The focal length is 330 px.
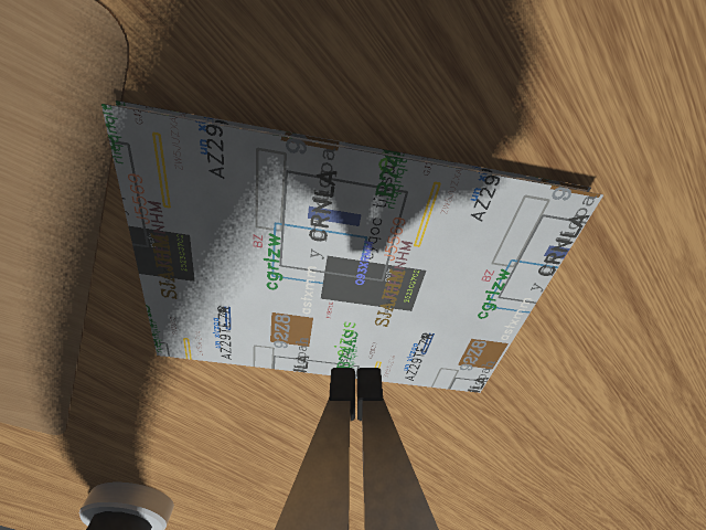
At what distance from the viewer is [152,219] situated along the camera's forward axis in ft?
0.557

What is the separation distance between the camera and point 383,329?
0.212 meters

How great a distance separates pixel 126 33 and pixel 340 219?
118mm

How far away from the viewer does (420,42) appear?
0.138 m

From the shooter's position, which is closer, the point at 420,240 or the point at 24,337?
the point at 420,240

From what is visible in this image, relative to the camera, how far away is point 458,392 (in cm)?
26.8

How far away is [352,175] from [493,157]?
71 mm

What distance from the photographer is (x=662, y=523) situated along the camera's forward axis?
412 mm

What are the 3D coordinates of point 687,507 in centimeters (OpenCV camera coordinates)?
(39.0, 28.2, 38.5)

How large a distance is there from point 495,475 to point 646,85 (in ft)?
1.174

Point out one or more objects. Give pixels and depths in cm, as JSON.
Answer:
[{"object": "book", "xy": [333, 248], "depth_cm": 17.9}]

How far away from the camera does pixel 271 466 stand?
33.5 centimetres

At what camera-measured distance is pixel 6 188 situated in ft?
0.565

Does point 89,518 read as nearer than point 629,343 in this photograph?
No

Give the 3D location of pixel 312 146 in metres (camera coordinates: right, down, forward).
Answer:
(-0.018, -0.054, 0.150)

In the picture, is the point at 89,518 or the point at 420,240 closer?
the point at 420,240

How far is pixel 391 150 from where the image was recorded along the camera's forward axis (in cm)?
16.1

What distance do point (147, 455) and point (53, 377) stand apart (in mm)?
124
